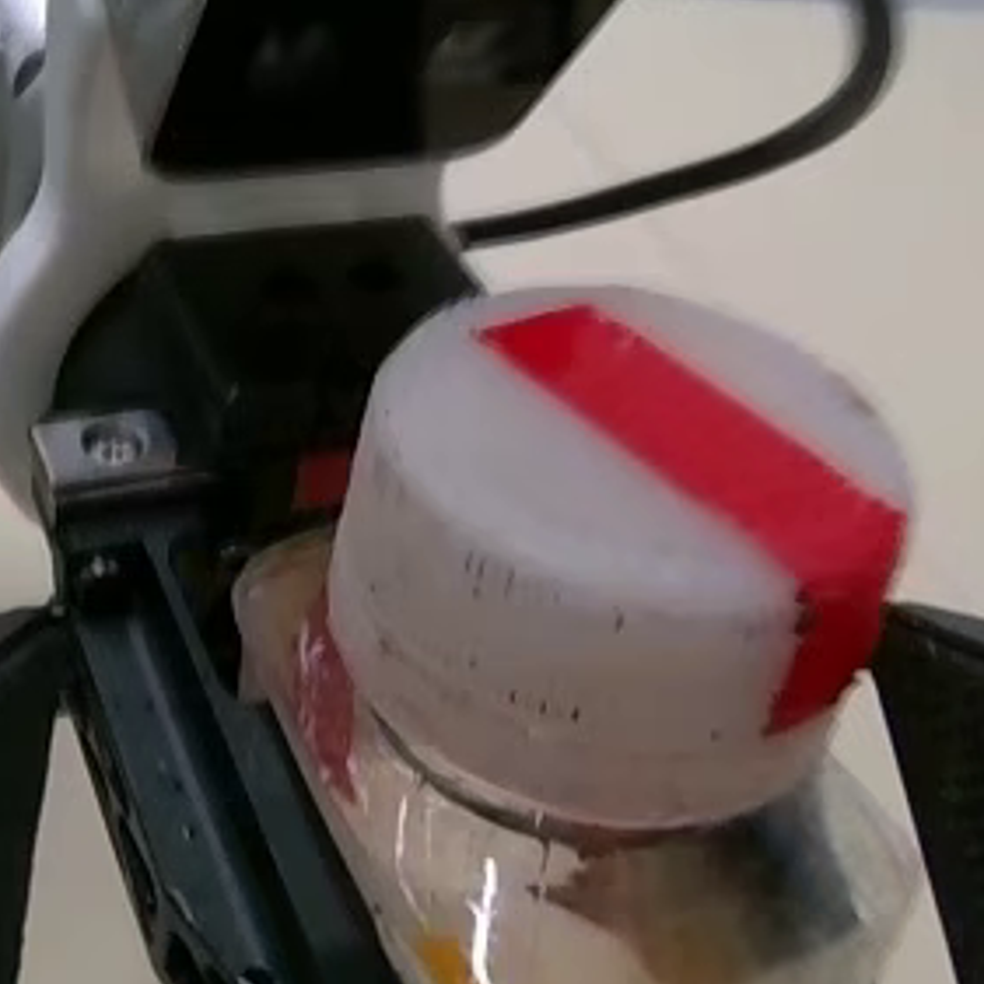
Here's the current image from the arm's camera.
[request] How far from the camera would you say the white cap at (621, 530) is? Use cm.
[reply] roughly 8.7 centimeters
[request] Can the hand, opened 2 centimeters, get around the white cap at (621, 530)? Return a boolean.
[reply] false
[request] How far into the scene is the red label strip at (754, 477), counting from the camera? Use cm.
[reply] roughly 9.2 centimeters
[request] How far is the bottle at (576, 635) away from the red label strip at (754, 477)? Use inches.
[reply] roughly 0.7 inches
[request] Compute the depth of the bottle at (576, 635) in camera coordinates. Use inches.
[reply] roughly 3.4 inches
